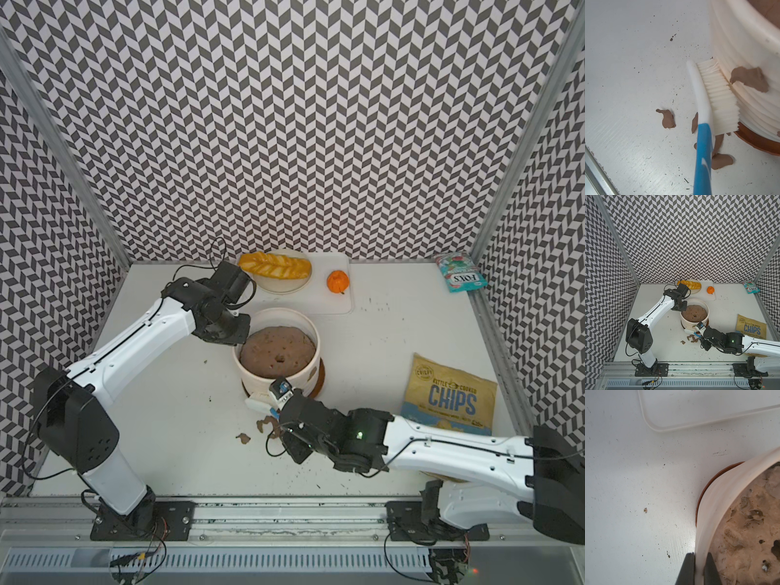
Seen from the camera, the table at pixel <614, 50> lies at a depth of 30.5 cm.
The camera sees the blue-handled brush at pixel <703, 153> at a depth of 9.1 cm.
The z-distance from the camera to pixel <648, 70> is 28.0 cm.
